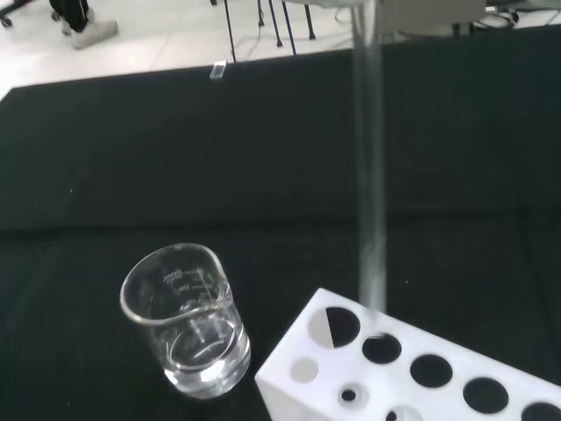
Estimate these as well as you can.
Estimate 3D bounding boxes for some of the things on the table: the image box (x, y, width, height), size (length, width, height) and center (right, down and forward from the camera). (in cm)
glass beaker: [120, 244, 131, 155], [6.6, 6.6, 9.8], [-6.2, 8.1, 38.2] cm

